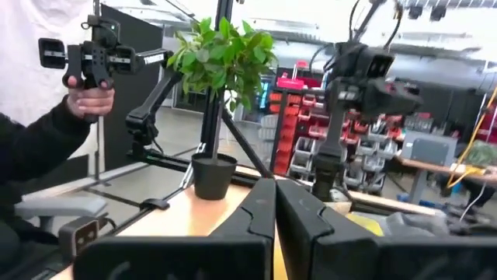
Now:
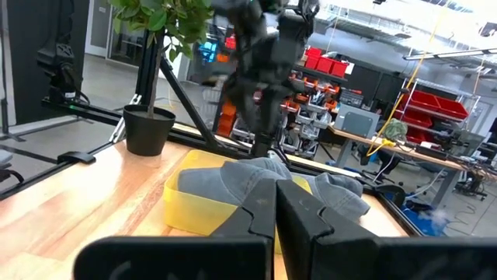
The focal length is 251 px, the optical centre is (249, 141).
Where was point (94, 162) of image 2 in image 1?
[168, 208]
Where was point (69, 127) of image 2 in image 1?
[144, 172]
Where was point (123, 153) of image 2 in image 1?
[192, 198]
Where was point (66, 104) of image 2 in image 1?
[144, 155]
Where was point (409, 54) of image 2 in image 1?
[485, 66]
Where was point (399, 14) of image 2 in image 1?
[462, 28]
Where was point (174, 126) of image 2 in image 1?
[236, 169]
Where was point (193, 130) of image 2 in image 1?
[253, 171]
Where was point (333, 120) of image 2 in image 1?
[400, 148]
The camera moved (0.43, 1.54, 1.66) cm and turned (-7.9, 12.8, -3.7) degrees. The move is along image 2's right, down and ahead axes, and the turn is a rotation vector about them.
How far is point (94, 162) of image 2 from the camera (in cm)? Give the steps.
Same point in image 1: (168, 208)
Lens distortion: small
Corrected for the turn = (168, 208) rotated by (7.9, -12.8, 3.7) degrees = (100, 169)
Disparity in y = 169 - 162 = 7 px, too small to triangulate
Estimated depth: about 48.8 cm
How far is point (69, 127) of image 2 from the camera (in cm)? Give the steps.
Same point in image 1: (144, 172)
Lens distortion: small
Corrected for the turn = (144, 172) rotated by (7.9, -12.8, 3.7) degrees = (70, 129)
Disparity in y = 129 - 127 = 2 px, too small to triangulate
Estimated depth: about 268.6 cm
